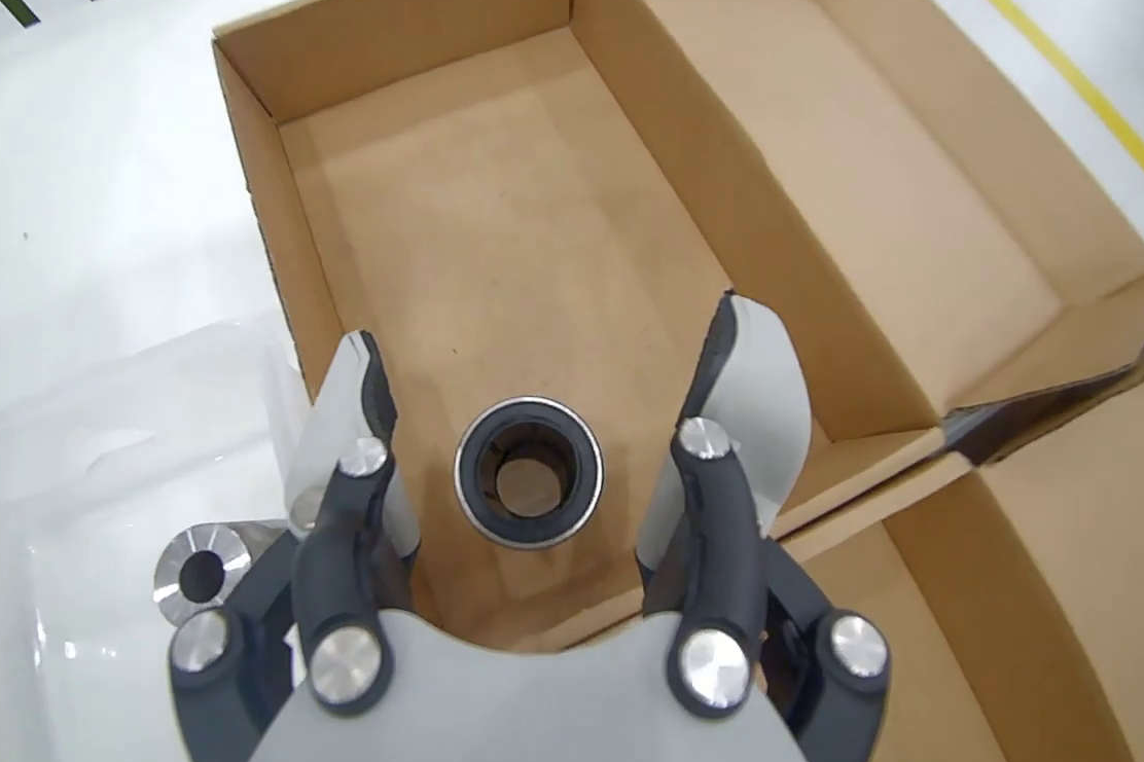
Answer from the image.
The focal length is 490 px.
Query: For the metal bushing at pixel (530, 470) to reach the cardboard box at pixel (521, 156), which vertical direction in the image does it need to move?
Result: up
Query: Robot gripper fingers open to 2 centimeters: is the metal bushing at pixel (530, 470) narrow enough to fit between them? True or false?
Result: false
